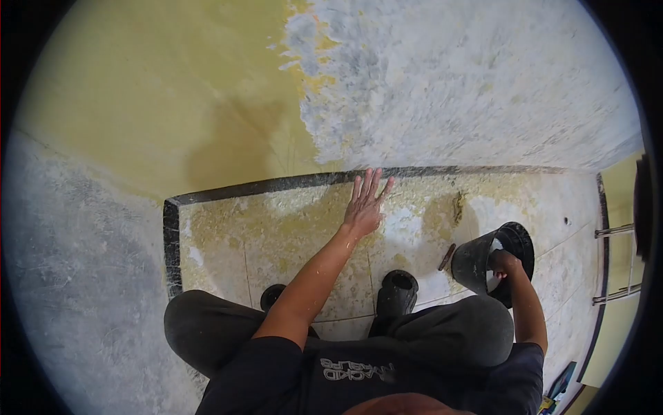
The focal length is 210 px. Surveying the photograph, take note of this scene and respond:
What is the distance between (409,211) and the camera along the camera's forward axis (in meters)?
0.656

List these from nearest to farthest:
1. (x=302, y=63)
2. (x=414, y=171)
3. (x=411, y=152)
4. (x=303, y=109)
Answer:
(x=302, y=63)
(x=303, y=109)
(x=411, y=152)
(x=414, y=171)

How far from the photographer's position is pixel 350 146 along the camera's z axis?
0.445m

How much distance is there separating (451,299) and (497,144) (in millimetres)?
516

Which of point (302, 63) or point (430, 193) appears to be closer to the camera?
point (302, 63)

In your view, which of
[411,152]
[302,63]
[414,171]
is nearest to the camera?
[302,63]

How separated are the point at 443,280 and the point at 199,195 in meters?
0.879

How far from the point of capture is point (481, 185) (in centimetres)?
66.3

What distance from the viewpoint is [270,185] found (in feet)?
2.097

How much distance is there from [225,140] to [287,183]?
11.42 inches

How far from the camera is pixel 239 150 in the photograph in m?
0.409

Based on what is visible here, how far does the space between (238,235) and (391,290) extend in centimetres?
51.4

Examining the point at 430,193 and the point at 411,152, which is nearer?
the point at 411,152

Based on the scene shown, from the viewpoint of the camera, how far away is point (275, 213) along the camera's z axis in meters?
0.669

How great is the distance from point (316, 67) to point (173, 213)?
738mm

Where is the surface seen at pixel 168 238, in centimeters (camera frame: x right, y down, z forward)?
(-56.8, 10.8, 60.0)

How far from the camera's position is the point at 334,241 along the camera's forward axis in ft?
1.477

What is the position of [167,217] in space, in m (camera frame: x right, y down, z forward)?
(-0.580, 0.035, 0.607)

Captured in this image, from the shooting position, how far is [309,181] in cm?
63.4

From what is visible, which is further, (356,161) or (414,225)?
(414,225)

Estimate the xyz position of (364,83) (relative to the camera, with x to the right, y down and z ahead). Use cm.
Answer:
(5.2, -17.5, 25.7)

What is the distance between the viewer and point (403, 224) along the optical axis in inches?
25.56

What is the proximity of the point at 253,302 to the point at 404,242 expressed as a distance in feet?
1.727
